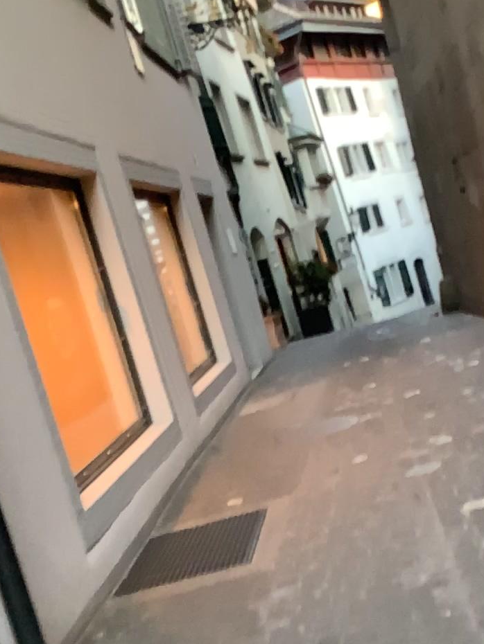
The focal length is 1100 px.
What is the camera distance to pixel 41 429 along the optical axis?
4641mm

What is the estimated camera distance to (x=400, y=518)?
4.75m

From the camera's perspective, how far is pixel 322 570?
435 centimetres

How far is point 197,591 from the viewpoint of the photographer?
4.56 m

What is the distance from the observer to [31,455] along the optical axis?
4477 mm

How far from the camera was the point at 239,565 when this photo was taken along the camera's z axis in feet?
15.7
